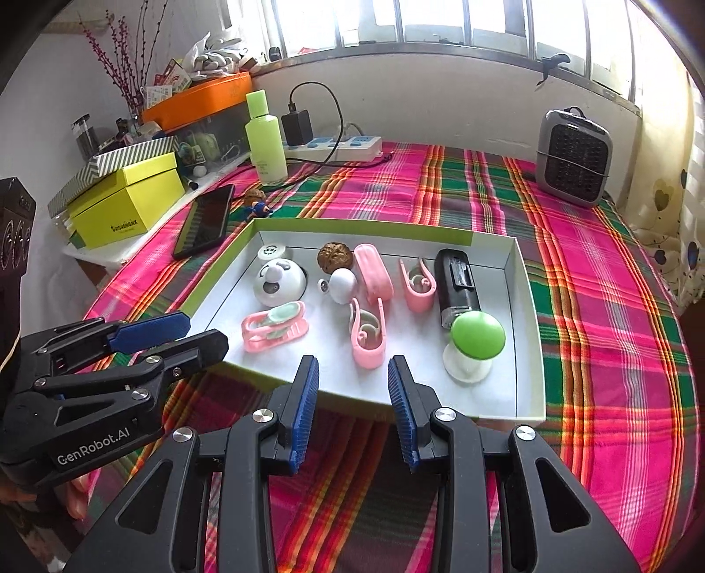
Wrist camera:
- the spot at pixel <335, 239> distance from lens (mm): 239
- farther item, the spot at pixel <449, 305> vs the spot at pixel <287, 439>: spot at pixel <449, 305>
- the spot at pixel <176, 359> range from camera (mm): 106
